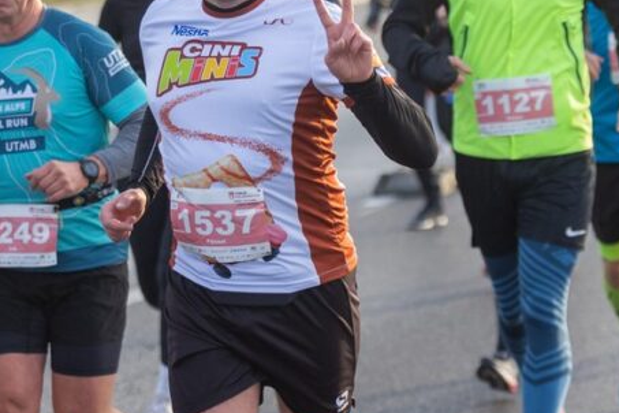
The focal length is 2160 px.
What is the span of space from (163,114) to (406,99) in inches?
24.0

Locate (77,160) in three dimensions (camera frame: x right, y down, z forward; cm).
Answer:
(-64, -13, 597)

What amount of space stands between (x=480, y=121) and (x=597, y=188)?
47.0 inches

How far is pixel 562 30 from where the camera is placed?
6.84 m

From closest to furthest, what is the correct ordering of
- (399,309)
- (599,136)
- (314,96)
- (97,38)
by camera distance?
1. (314,96)
2. (97,38)
3. (599,136)
4. (399,309)

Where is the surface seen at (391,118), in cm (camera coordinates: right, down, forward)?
(18, -20, 478)

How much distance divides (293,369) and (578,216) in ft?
6.61

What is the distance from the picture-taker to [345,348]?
511cm

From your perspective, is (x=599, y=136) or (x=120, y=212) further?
(x=599, y=136)

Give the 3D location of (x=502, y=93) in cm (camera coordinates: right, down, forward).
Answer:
(61, -36, 681)

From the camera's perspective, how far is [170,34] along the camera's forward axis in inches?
201

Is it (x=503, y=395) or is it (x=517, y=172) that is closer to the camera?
(x=517, y=172)

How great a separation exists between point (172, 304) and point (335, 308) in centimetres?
40

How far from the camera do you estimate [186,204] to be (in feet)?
16.7

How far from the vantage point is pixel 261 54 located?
495 cm

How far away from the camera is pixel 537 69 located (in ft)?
22.3

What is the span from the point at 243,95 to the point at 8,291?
4.49 feet

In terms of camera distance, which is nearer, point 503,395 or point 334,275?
point 334,275

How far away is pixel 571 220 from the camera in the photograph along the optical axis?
6786 mm

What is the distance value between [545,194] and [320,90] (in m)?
2.00

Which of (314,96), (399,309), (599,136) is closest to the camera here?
(314,96)

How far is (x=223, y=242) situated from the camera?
5.03m

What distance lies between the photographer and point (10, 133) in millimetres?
5996
